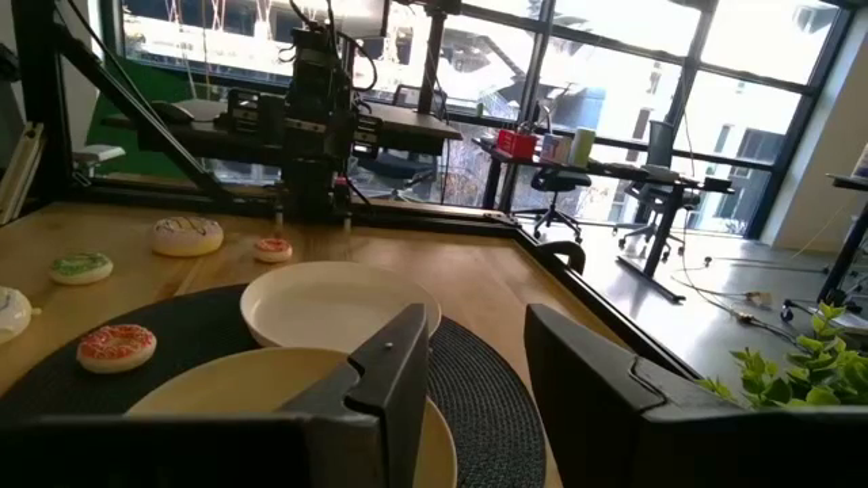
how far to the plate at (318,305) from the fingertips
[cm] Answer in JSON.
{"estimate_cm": 39.1}
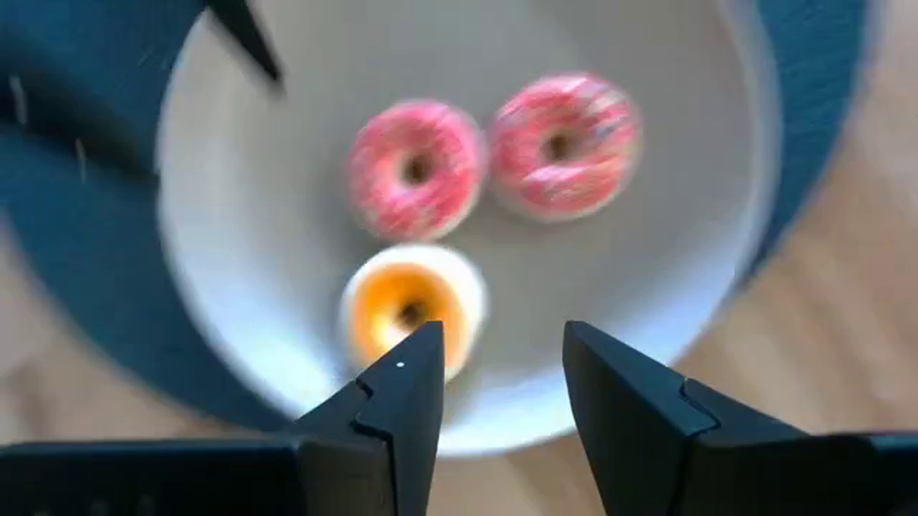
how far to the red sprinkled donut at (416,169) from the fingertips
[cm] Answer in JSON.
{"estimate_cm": 8.1}
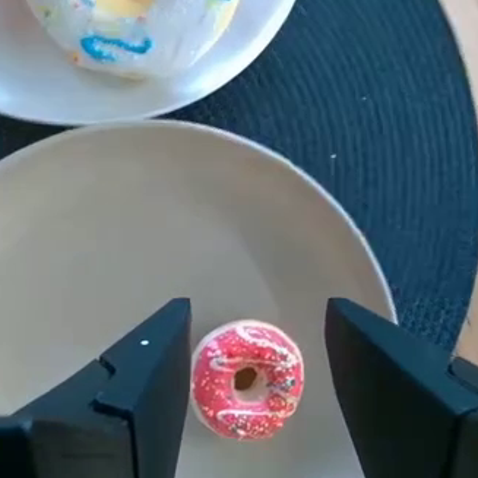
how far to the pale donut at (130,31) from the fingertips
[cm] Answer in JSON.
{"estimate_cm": 12.8}
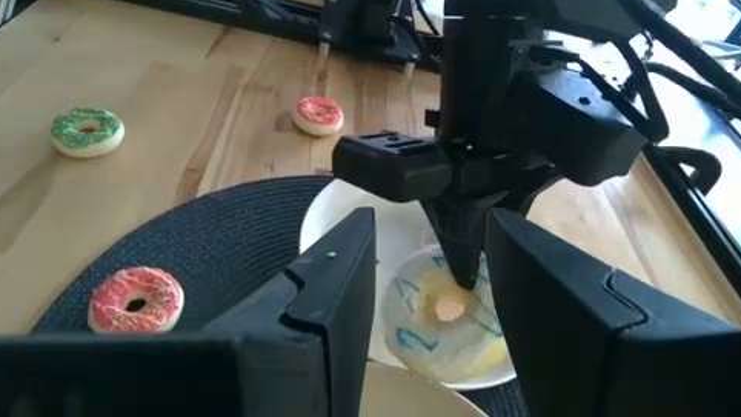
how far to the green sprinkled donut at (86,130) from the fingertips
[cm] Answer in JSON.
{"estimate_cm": 37.3}
